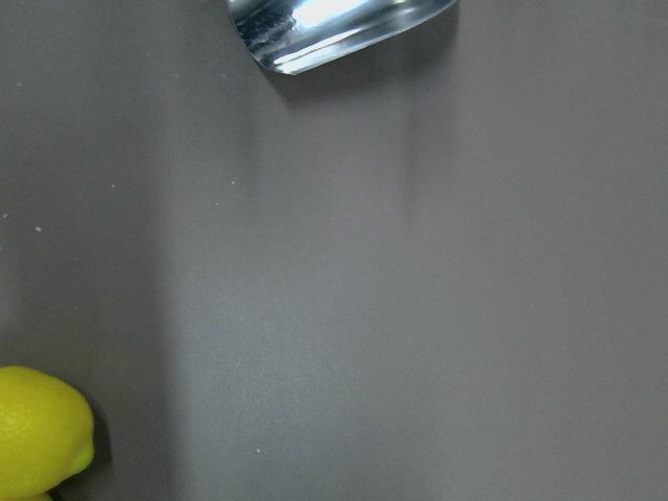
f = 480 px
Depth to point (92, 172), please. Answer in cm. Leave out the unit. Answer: 29.2
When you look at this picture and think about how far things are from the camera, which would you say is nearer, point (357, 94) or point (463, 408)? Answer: point (357, 94)
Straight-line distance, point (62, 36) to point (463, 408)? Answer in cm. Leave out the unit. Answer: 35.5
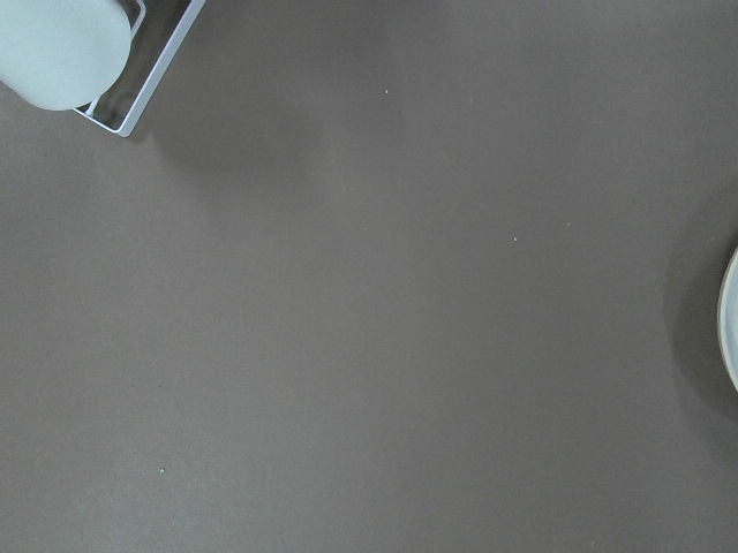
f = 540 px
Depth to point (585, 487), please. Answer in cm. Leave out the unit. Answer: 39.1
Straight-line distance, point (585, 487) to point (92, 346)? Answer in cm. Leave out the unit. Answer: 37.2
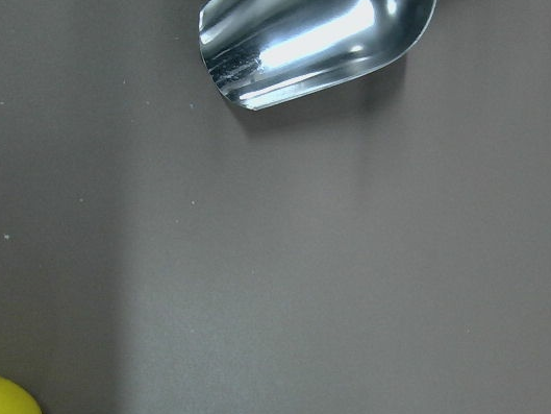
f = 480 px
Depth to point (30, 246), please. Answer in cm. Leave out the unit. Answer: 31.8
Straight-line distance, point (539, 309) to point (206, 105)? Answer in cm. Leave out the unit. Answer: 28.9
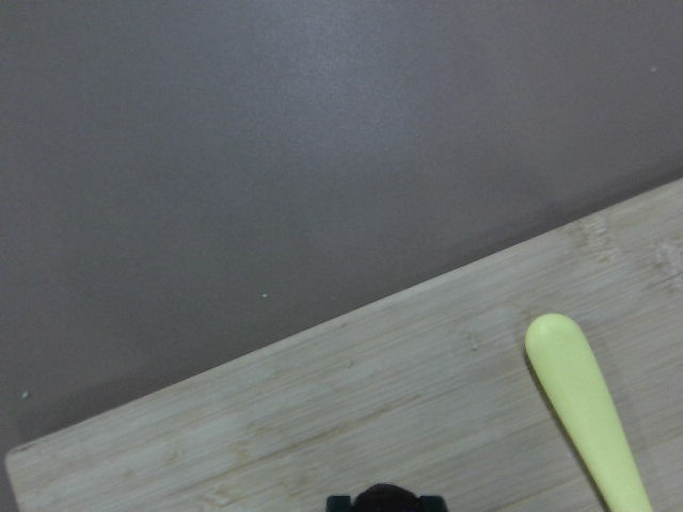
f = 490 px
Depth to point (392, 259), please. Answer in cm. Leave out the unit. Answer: 21.2
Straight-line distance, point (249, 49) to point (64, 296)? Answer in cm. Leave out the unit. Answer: 13.9
